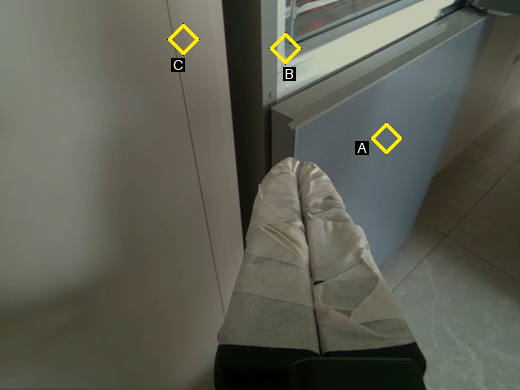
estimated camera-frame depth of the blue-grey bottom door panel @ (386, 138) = 0.699 meters
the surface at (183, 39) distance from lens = 0.392 meters
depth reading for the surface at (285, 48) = 0.498 meters
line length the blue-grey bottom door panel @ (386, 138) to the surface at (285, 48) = 0.296 meters
